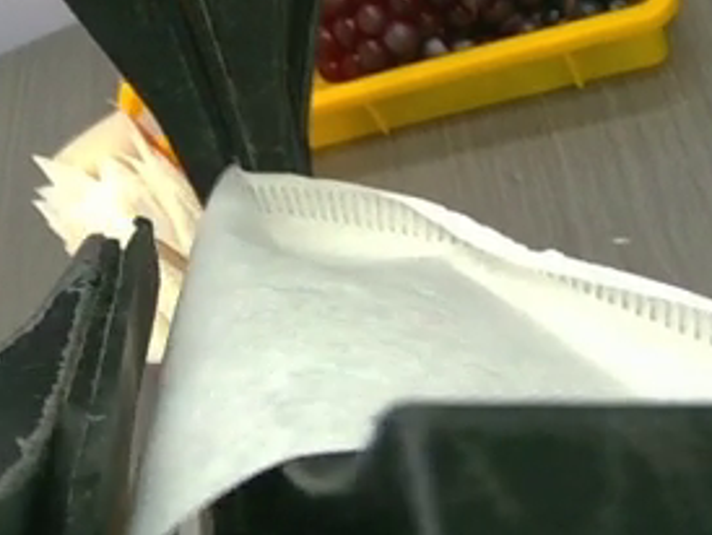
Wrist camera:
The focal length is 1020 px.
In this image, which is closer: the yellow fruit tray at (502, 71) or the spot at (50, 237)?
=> yellow fruit tray at (502, 71)
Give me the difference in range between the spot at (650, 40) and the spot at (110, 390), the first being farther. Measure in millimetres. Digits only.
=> 505
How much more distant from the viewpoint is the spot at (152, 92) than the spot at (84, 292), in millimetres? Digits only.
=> 36
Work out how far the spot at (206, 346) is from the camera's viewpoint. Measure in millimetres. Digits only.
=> 101
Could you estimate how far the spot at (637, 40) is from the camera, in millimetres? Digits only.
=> 595
